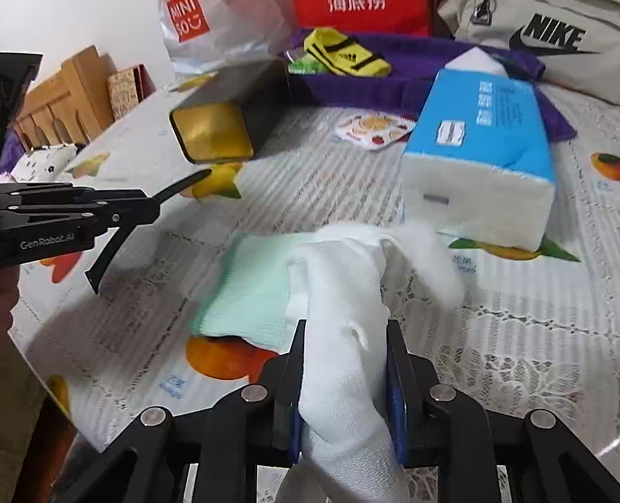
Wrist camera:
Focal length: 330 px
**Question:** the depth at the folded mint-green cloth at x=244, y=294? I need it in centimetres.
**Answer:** 18.7 cm.

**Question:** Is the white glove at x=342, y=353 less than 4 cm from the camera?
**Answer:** nope

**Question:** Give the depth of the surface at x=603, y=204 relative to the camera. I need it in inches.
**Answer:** About 7.1 in from the camera.

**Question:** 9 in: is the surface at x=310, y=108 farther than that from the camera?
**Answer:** yep

